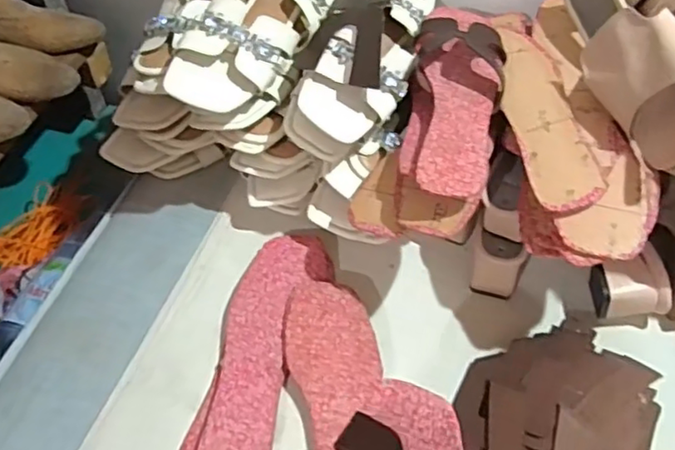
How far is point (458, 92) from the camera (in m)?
0.570
